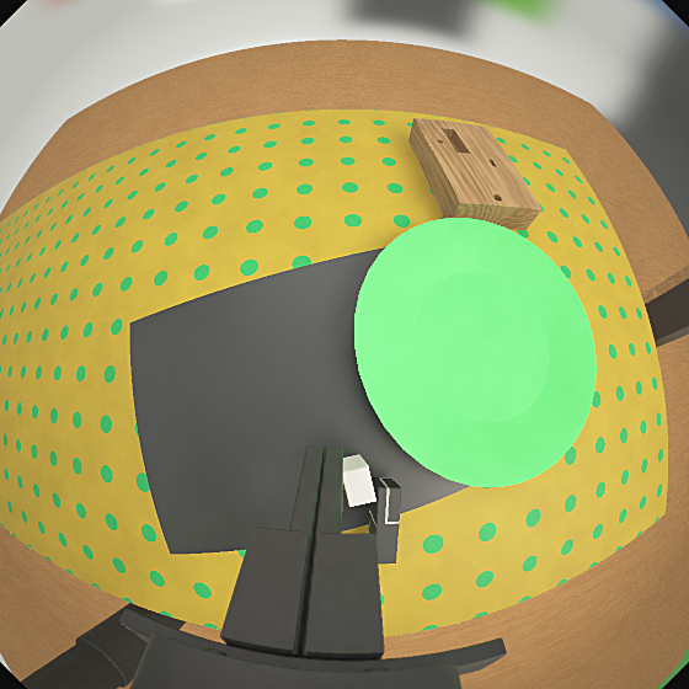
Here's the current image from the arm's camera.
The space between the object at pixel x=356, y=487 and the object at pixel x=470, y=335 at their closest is 2.6 cm.
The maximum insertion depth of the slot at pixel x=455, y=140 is 1.5 cm.
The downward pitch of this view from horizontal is 74 deg.
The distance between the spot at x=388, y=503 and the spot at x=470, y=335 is 15.9 cm.
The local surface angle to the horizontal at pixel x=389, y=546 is 1 deg.
